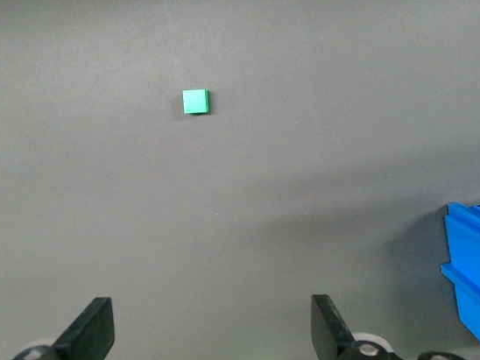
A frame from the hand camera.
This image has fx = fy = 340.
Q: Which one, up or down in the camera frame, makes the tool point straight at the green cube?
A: up
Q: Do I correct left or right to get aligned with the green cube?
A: left
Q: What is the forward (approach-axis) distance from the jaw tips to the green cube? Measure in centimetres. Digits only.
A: 40.2
